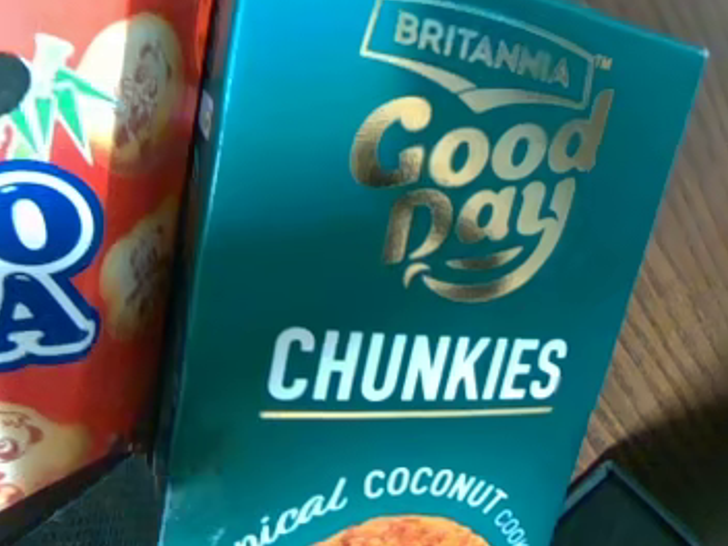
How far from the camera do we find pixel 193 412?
0.348 feet

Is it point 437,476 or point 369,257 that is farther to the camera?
point 437,476

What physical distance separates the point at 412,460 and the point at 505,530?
0.104ft

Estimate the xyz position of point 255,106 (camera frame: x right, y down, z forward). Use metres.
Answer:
(-0.014, -0.022, 0.092)

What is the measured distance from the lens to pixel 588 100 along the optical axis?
0.106 metres

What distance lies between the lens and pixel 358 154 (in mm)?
99

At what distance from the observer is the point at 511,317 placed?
118 mm

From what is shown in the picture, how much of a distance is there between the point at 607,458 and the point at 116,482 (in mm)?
149

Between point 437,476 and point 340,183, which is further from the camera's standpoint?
point 437,476

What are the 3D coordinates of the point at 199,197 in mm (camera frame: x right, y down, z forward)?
(-22, -11, 97)

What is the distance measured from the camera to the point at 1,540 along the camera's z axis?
0.241 ft

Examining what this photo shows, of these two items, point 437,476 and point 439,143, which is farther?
point 437,476

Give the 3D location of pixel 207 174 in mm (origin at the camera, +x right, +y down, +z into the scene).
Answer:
(-21, -13, 95)

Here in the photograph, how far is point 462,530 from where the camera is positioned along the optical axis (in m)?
0.133

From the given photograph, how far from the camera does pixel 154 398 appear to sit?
4.31 inches

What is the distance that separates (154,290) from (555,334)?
69 millimetres

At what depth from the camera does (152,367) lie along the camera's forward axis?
0.352ft

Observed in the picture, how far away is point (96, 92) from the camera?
8.6 cm

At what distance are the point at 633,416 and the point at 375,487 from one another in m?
0.105

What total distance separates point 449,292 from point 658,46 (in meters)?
0.055
